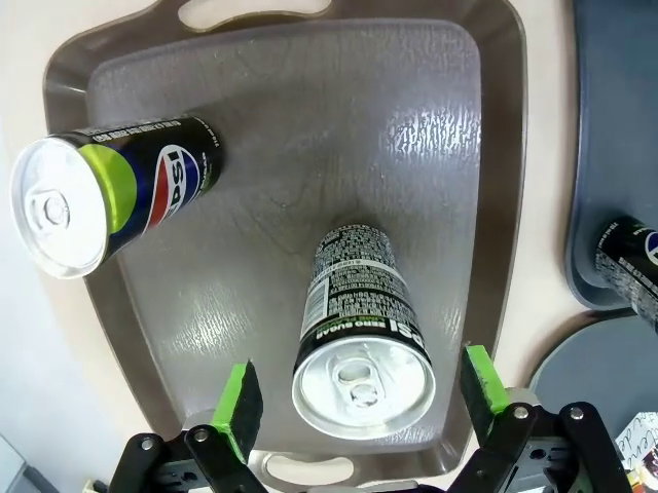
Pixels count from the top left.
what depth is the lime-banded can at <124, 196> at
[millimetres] 111 mm
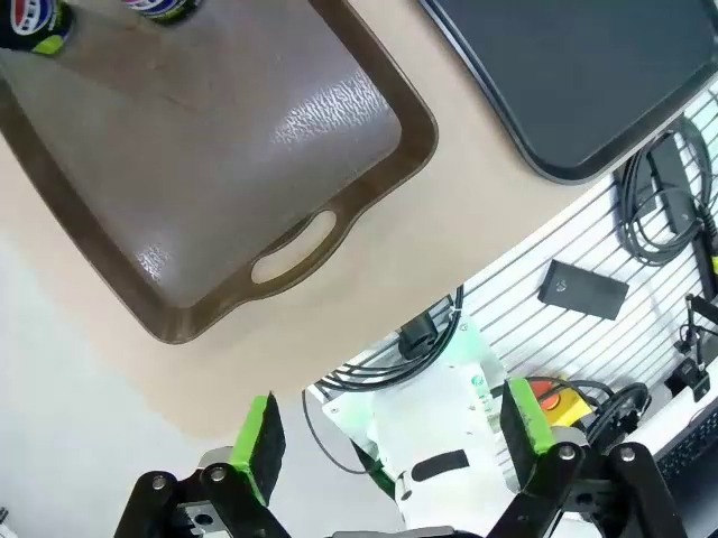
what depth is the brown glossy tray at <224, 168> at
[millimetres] 297 mm
